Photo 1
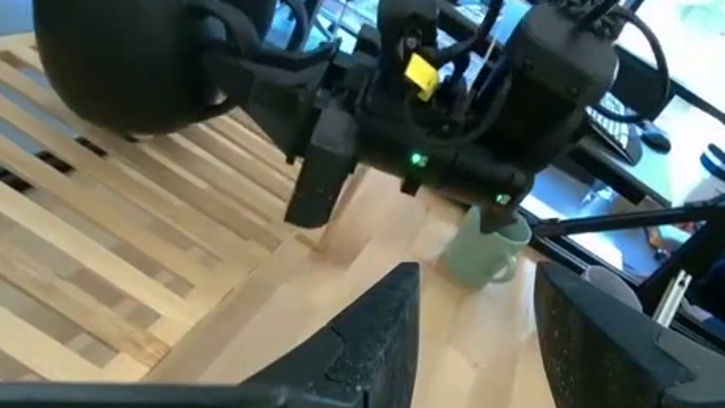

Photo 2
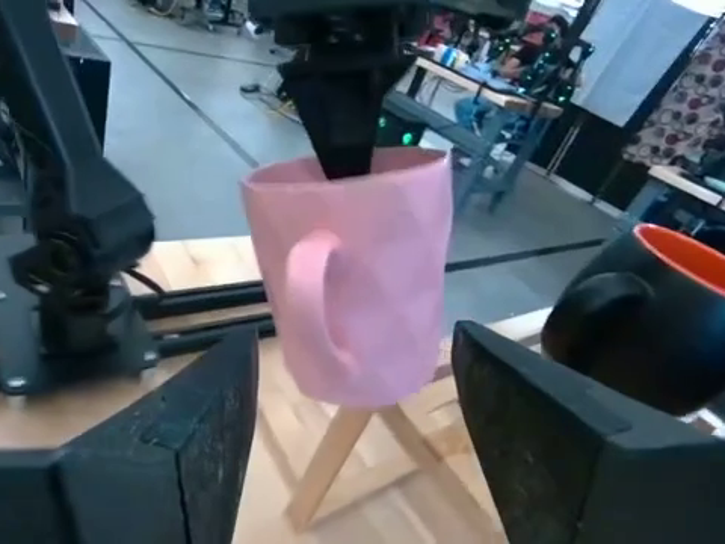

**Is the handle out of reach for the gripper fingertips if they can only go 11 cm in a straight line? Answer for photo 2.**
Yes

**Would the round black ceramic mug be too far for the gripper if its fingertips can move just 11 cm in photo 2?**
Yes

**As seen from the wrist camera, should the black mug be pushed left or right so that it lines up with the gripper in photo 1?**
Right

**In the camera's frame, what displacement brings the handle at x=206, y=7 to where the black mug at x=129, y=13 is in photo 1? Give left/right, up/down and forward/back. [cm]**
3.8 cm left, 0.9 cm down, 1.4 cm back

